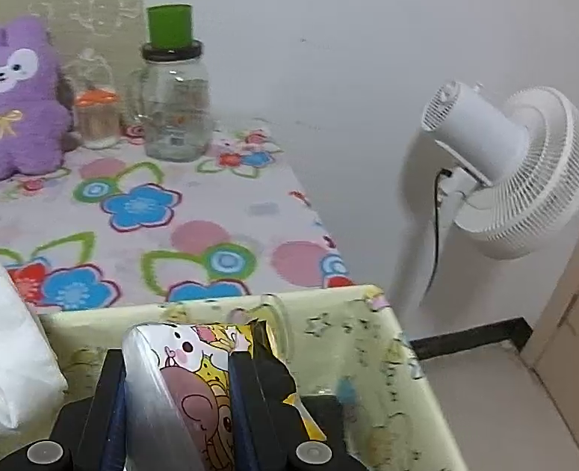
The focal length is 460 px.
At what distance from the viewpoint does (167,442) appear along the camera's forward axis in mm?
92

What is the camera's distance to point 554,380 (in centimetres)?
115.9

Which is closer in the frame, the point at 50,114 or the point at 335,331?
the point at 335,331

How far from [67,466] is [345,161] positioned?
0.754m

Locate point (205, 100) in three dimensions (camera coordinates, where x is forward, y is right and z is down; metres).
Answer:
(0.527, -0.096, -0.161)

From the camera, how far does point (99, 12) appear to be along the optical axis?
0.540 m

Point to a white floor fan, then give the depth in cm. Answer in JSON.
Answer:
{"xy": [511, 171], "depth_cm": 63.1}

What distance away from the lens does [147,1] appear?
0.554 m

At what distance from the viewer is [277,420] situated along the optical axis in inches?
3.53

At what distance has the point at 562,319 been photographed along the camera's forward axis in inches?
44.67

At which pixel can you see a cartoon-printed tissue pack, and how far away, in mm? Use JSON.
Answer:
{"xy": [186, 410], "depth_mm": 95}

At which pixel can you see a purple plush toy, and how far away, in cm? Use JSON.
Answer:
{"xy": [14, 100], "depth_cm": 46.2}

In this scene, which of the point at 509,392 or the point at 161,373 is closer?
the point at 161,373

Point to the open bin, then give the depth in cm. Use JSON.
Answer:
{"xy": [376, 373], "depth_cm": 21.9}

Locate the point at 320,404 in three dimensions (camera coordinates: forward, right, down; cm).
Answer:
(23.9, 2.0, 9.1)

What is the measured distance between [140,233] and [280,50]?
0.380 m

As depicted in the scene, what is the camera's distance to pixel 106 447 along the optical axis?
7.5 centimetres

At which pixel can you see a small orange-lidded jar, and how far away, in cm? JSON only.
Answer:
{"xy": [98, 119], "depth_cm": 54.5}

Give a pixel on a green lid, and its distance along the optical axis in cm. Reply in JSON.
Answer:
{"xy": [170, 28], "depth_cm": 46.2}

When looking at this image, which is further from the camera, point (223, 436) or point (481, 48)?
point (481, 48)

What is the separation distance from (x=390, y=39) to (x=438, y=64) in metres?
0.108

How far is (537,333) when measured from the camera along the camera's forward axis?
123.0 centimetres

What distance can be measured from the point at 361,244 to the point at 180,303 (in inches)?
28.47
